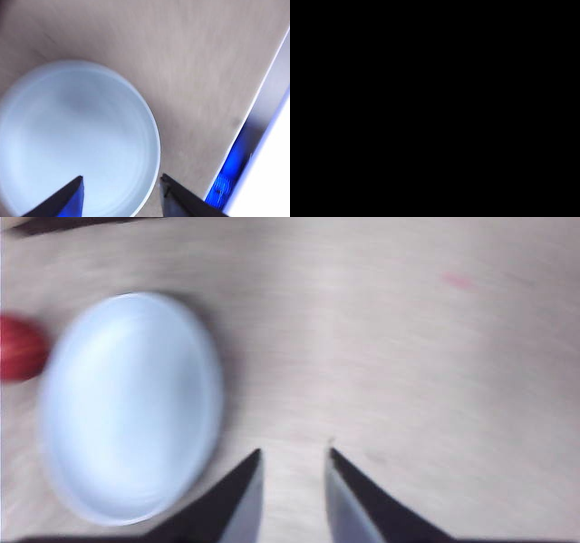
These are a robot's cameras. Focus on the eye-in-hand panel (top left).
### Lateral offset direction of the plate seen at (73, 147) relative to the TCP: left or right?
Left.

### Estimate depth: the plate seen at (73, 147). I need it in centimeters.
31.7 centimeters.

